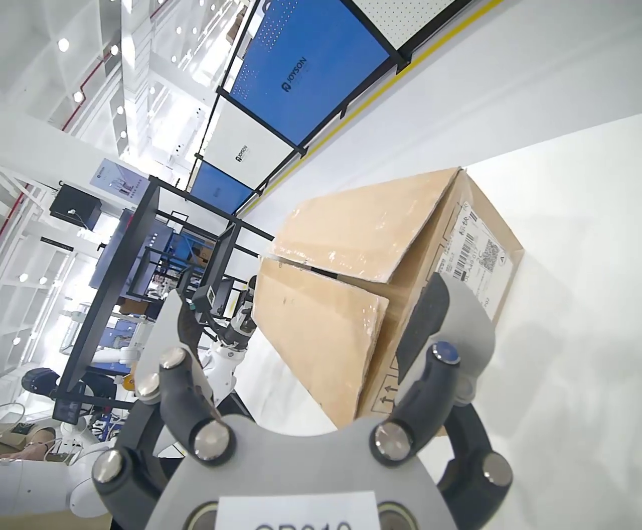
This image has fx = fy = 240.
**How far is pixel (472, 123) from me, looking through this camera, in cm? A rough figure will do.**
Around 115 cm

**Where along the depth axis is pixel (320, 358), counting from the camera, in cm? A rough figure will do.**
Around 24 cm

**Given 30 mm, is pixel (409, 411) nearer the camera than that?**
No

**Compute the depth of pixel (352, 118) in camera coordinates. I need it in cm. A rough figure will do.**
Around 232 cm

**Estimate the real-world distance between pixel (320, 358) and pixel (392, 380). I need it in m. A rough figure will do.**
Around 0.07 m

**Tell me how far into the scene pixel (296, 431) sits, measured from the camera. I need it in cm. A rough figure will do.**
Around 49 cm

